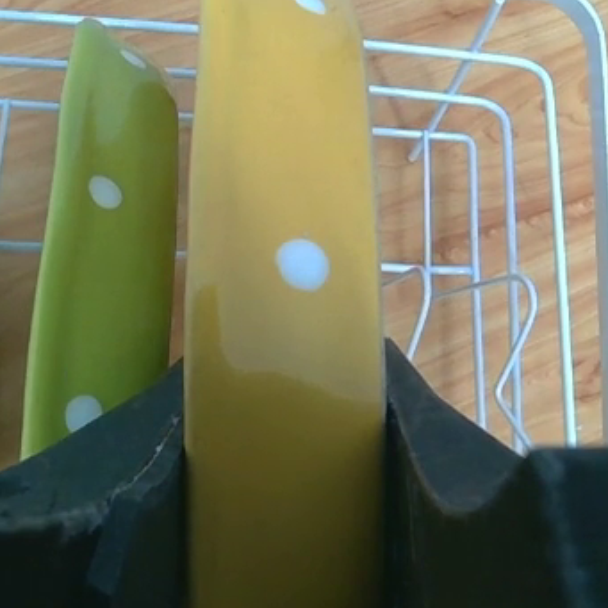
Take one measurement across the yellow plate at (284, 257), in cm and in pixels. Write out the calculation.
True size ~ 2.5 cm
Opposite edges: (186, 295), (378, 295)
Apparent size = 378 - 186 = 192 px
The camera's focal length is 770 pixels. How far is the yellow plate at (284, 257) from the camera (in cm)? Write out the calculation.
Depth = focal length * true size / apparent size = 770 * 2.5 / 192 = 10.0 cm
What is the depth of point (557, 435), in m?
0.341
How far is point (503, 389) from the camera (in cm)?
34.3
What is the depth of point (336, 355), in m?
0.098
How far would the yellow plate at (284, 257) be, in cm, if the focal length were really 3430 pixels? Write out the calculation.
Depth = focal length * true size / apparent size = 3430 * 2.5 / 192 = 44.7 cm
